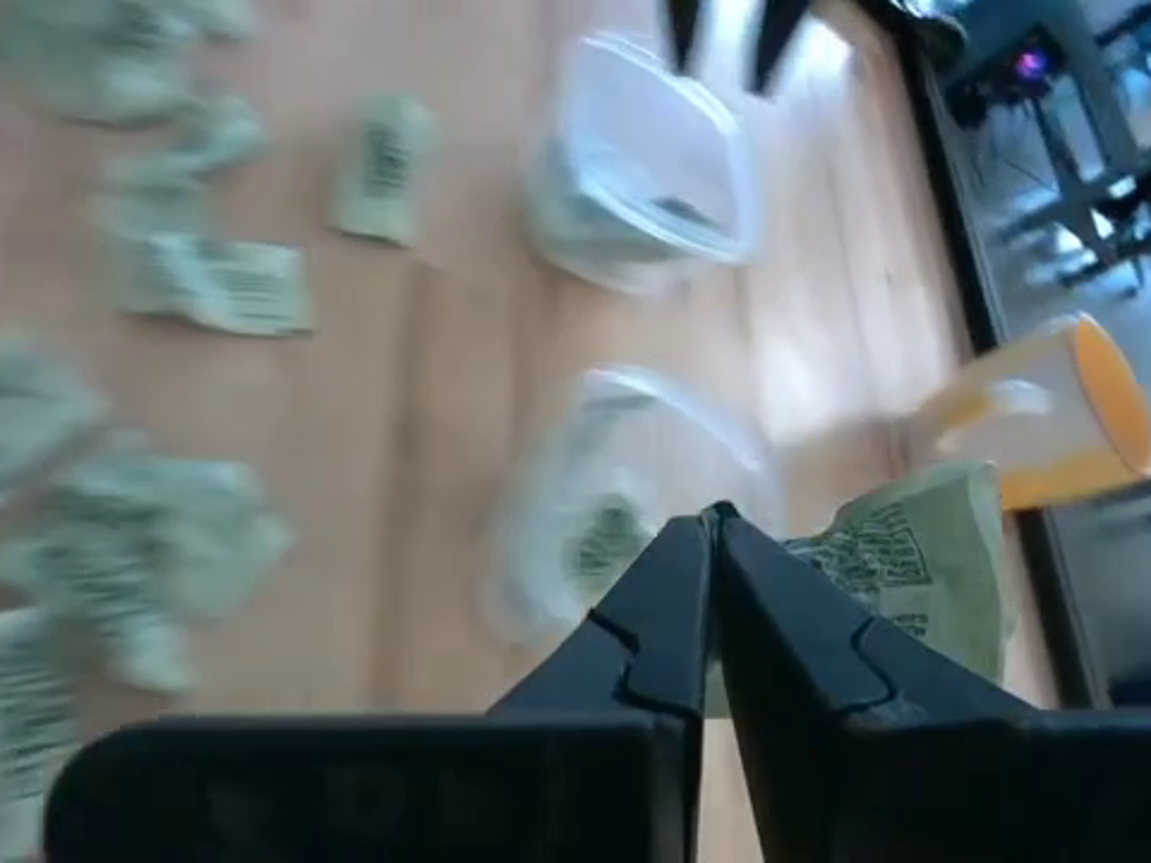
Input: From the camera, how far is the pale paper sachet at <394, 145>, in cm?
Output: Close to 26.4cm.
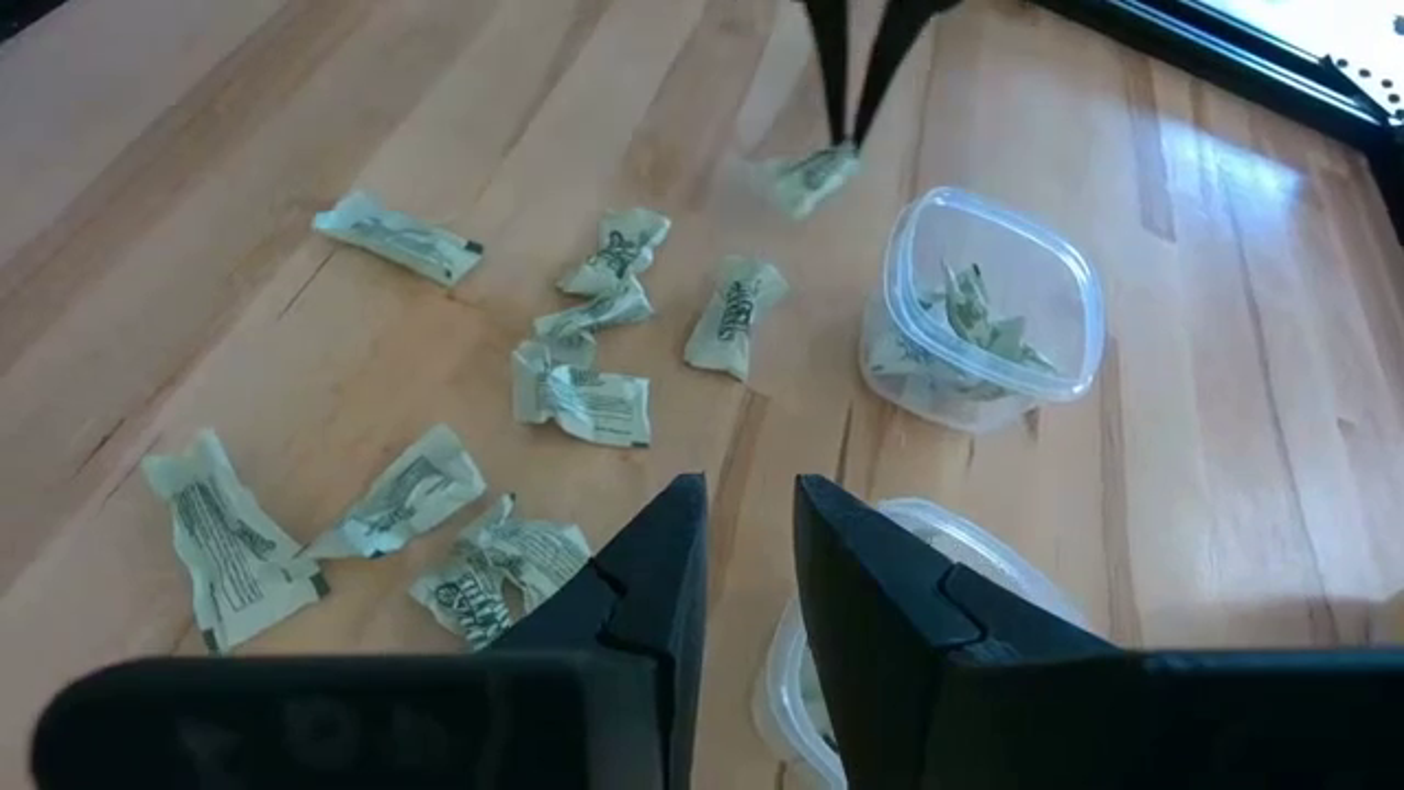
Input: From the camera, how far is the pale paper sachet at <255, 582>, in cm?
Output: Close to 20.5cm.
